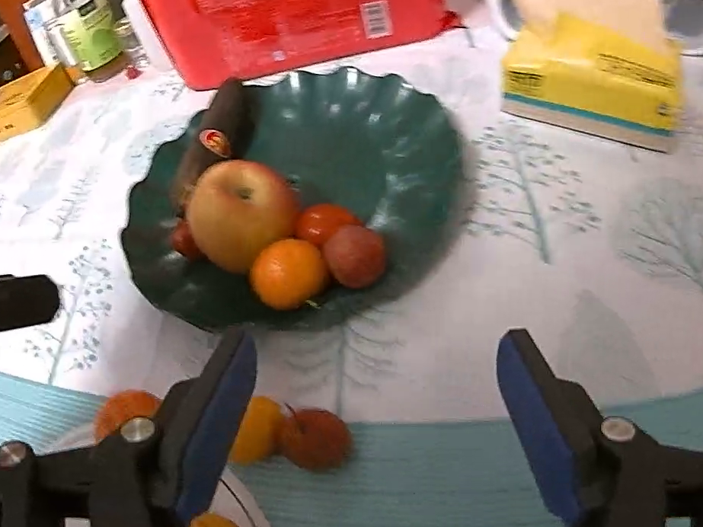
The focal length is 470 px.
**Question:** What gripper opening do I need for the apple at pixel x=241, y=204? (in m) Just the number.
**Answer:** 0.062

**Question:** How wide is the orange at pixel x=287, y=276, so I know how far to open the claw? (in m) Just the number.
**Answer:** 0.040

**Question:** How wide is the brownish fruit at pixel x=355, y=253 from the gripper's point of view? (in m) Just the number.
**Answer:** 0.031

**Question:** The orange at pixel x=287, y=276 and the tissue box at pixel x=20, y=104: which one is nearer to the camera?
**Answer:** orange

